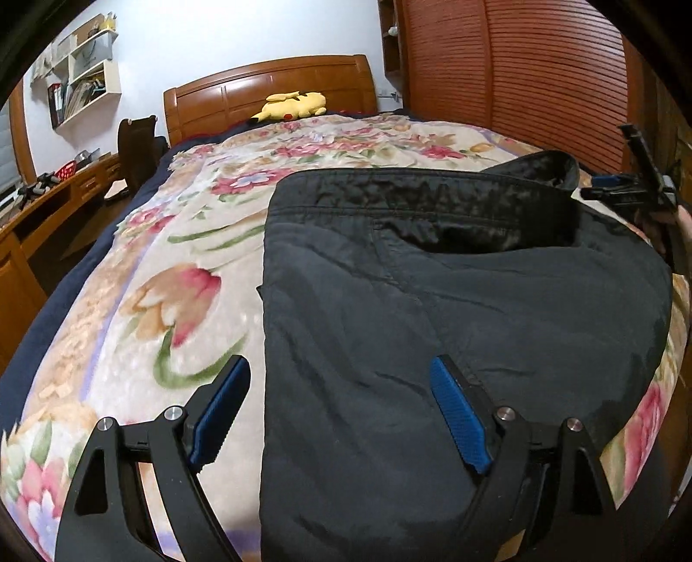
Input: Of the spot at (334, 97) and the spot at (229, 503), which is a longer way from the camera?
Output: the spot at (334, 97)
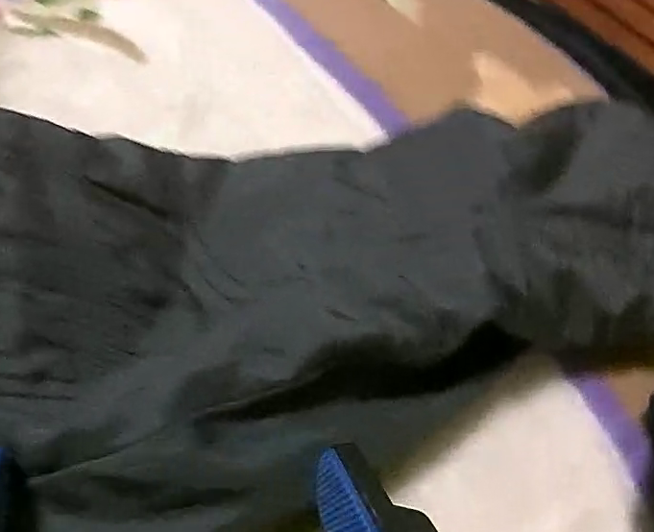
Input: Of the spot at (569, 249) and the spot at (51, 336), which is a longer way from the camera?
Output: the spot at (569, 249)
